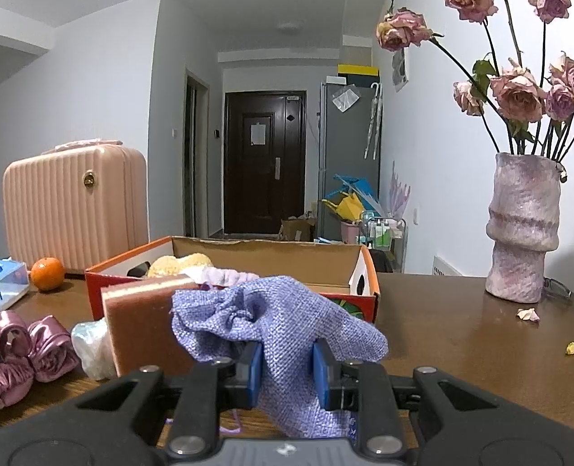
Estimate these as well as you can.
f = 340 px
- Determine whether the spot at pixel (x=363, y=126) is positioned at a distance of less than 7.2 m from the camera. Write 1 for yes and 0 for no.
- 1
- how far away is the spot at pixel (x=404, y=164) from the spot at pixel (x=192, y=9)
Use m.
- 2.730 m
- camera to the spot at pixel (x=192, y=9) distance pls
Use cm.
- 288.0 cm
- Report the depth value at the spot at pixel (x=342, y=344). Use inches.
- 5.7 in
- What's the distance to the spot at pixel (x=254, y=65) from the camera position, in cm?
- 449.7 cm
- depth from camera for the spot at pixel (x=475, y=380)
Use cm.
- 26.2 cm
